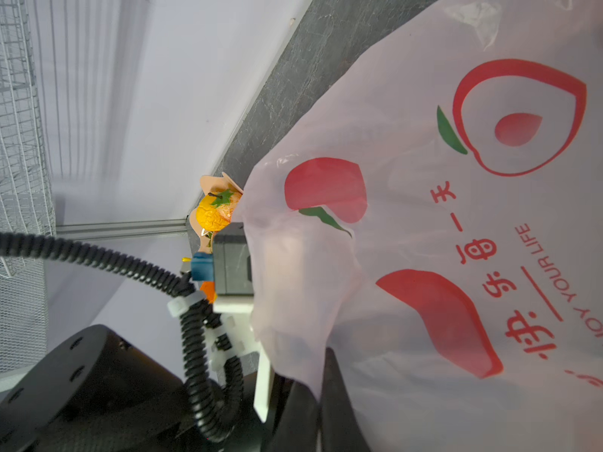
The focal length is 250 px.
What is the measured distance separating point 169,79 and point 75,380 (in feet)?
1.355

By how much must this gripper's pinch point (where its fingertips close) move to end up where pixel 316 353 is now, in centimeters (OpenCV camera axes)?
(0.0, -0.7, -0.7)

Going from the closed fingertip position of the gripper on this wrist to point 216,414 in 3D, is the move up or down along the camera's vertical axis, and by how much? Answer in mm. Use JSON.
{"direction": "down", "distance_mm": 43}

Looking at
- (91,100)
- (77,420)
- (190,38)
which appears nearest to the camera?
(77,420)

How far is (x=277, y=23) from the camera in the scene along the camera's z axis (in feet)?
1.226

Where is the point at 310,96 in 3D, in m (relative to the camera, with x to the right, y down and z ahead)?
(0.014, -0.163, 0.337)

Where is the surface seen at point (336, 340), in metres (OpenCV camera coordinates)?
(0.015, 0.043, 0.102)

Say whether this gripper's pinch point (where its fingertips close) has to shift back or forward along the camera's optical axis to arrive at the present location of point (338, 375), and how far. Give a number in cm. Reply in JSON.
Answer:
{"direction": "back", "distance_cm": 1.8}

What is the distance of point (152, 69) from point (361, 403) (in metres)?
0.470

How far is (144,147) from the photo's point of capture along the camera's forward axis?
510 millimetres

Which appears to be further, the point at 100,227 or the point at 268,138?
the point at 100,227

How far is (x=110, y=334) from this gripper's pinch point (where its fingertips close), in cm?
10.9

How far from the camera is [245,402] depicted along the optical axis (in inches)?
5.92

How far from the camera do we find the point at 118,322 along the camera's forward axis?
0.652 meters

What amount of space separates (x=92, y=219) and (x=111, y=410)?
2.248 feet

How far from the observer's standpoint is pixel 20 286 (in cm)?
46.4

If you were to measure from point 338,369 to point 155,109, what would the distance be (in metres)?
0.502

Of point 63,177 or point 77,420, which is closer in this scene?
point 77,420

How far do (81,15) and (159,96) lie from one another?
0.403ft

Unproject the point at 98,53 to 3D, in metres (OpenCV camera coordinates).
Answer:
(-0.267, -0.215, 0.348)

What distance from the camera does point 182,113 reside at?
1.532 ft

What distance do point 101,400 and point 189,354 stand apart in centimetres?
3.7

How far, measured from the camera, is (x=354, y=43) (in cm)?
27.9

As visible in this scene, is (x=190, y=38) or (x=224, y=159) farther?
(x=224, y=159)

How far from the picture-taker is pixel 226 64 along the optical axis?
0.409 metres

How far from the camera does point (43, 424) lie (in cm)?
11.0

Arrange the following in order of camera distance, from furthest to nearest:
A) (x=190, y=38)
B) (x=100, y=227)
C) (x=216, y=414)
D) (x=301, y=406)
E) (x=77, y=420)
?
(x=100, y=227), (x=190, y=38), (x=216, y=414), (x=77, y=420), (x=301, y=406)
